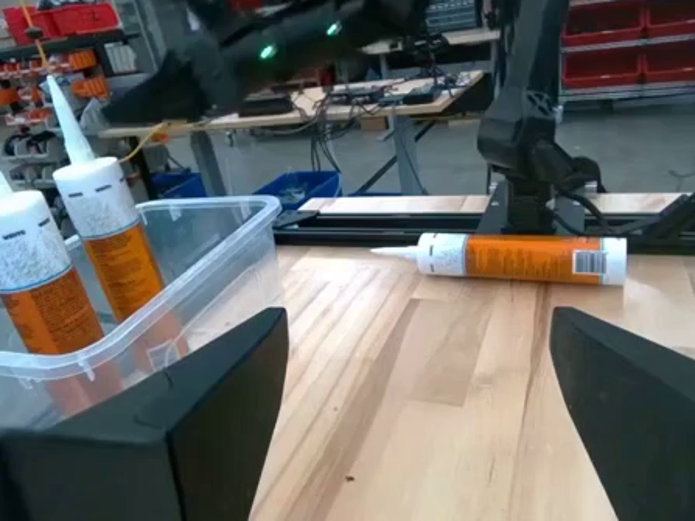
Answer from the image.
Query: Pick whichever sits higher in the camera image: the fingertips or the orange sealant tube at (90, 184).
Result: the orange sealant tube at (90, 184)
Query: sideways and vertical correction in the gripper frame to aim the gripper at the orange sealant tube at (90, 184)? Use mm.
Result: left by 232 mm / down by 32 mm
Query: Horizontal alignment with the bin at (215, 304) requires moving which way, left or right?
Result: left
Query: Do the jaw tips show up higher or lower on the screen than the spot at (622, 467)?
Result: higher
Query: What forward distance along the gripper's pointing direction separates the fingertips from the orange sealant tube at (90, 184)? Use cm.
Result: 28.1 cm
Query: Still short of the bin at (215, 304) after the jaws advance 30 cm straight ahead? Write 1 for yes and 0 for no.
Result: 0
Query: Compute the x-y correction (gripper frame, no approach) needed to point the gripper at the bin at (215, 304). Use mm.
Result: left by 133 mm / down by 116 mm
